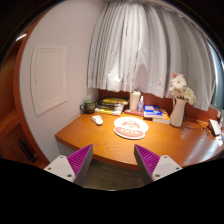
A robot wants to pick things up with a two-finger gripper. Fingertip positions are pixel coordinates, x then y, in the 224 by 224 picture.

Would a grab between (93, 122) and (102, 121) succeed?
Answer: Yes

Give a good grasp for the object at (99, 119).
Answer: [[92, 123], [104, 120]]

